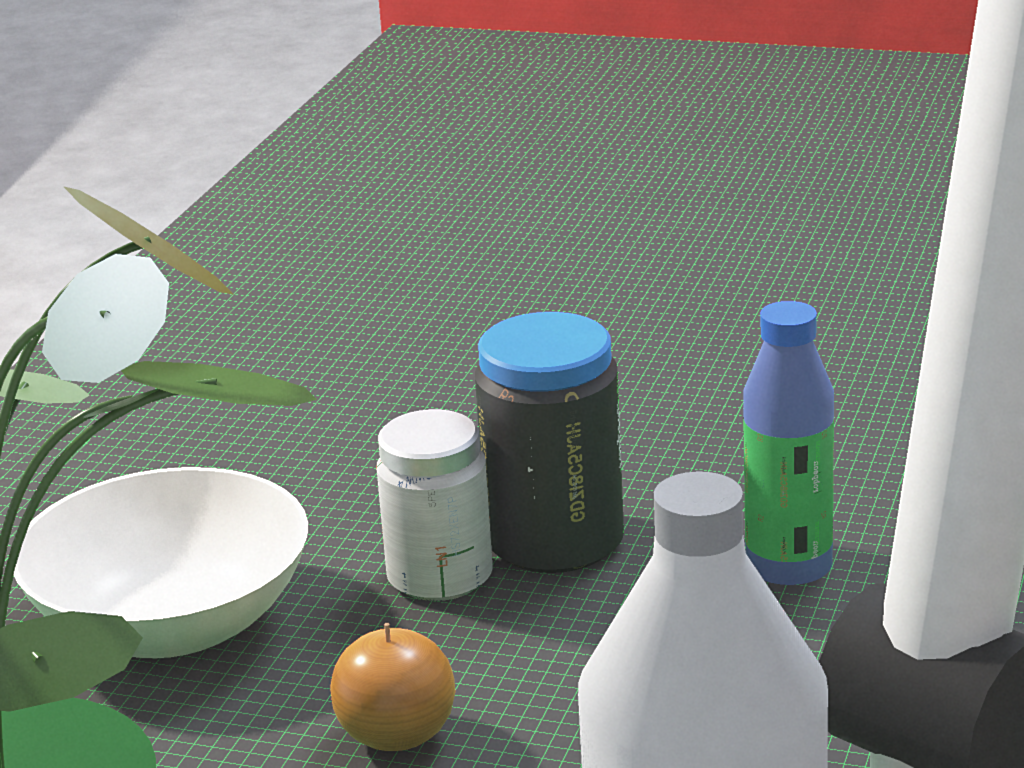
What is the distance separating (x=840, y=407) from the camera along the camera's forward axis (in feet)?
4.917

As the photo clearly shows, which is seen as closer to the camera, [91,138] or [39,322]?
[39,322]

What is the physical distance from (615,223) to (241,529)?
53.3cm

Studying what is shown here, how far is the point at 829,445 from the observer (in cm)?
128.6

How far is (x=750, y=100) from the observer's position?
200.5 cm

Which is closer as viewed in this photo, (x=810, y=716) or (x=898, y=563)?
(x=810, y=716)

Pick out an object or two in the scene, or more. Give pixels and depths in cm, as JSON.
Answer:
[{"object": "jar", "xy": [550, 441], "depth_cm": 129.3}, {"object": "bottle", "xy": [789, 451], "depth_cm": 127.5}]

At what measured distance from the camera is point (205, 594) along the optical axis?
1332 millimetres

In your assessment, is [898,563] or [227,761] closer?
[898,563]

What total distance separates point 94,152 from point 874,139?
2.066m

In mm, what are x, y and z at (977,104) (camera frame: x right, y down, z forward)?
(187, -112, 938)

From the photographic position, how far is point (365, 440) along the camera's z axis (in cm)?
149.5

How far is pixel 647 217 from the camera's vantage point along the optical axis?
70.51 inches

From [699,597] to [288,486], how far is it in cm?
69.0

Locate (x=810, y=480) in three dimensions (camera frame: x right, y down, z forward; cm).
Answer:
(16.4, 5.3, 128.5)

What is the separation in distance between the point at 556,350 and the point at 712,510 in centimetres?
52.2

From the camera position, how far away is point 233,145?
146.52 inches

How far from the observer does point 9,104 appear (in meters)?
3.953
